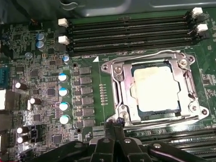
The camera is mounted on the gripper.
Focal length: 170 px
From this photo, how wide is the cpu near (154, 87)? No need to be exact. Approximately 5 centimetres.
At what distance from the camera does the cpu near (154, 87) appear? No need to be exact. Looks like 17 centimetres.
Guess how far the green motherboard near (43, 87) is from the lens. No need to be exact. Roughly 18 centimetres.
